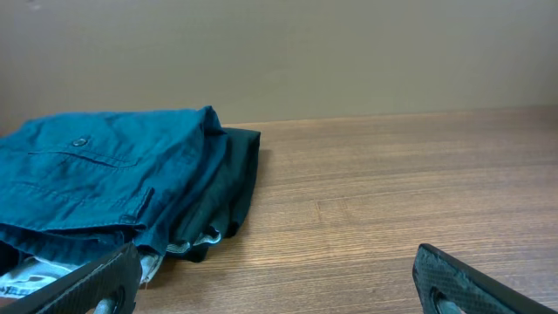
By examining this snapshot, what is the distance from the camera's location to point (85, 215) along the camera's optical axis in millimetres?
232

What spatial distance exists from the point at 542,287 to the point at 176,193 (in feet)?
1.19

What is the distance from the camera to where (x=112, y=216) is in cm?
22.7

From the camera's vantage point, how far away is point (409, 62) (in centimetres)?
57.6

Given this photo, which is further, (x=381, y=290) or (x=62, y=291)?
(x=381, y=290)

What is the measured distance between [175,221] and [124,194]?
53mm

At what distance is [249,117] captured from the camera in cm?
61.6

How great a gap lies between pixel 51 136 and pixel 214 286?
0.834 ft

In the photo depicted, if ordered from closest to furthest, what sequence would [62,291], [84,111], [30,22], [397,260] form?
[62,291] < [397,260] < [30,22] < [84,111]

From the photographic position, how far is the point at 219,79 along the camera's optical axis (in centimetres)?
56.7

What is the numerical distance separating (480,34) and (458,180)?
0.34 metres

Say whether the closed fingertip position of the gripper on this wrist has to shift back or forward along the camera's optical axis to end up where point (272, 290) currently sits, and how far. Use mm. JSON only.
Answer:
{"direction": "forward", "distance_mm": 179}

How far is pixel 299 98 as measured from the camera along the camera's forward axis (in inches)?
23.63

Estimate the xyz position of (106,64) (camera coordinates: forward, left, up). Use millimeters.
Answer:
(536, 331, 179)

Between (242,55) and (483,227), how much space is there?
1.547 feet

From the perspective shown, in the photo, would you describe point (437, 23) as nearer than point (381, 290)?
No

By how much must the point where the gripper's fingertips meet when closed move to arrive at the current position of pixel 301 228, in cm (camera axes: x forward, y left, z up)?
(24.8, -2.7, -5.3)

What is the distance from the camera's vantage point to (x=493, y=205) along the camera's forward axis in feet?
1.21

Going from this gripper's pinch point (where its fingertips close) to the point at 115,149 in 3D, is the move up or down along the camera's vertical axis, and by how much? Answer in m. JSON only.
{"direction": "up", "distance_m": 0.043}

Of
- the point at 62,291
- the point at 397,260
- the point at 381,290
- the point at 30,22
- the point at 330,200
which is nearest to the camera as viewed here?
the point at 62,291

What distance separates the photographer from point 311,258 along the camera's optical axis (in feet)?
1.00

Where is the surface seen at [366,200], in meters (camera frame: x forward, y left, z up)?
(0.384, -0.118, -0.058)

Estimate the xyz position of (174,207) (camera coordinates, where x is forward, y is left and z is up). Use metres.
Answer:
(0.271, 0.101, -0.048)

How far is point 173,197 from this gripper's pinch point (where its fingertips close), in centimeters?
20.0

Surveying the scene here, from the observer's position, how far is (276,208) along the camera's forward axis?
0.38m

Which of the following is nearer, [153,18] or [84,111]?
[153,18]

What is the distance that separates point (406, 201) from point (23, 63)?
70.7 centimetres
